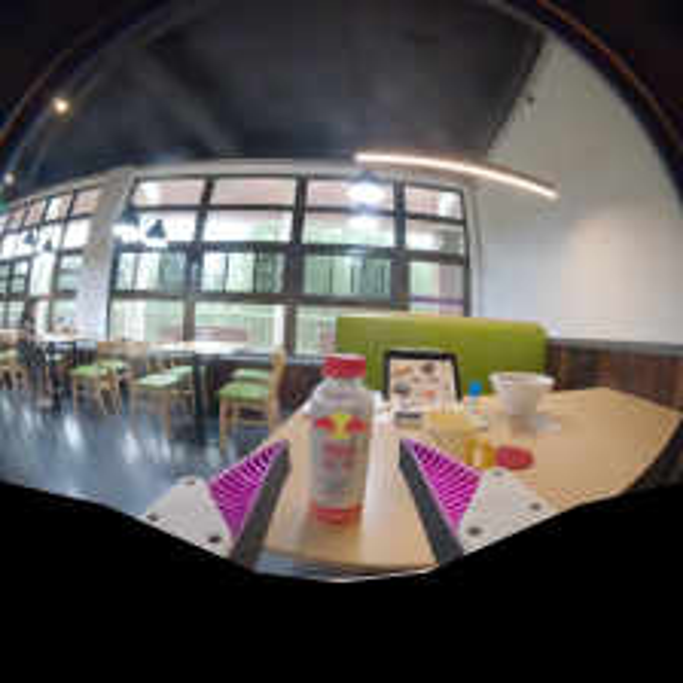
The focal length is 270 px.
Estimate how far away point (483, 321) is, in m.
1.411
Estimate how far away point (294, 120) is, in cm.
222.5
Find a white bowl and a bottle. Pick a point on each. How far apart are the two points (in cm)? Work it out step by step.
White bowl: at (519, 394), depth ≈ 57.7 cm
Bottle: at (339, 446), depth ≈ 24.4 cm
Gap in the image plane ≈ 47.0 cm
Depth gap = 57.7 − 24.4 = 33.3 cm
Straight-line distance = √(gap in the image plane² + depth gap²) = √(47.0² + 33.3²) = 57.6 cm
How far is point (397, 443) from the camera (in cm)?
50.4
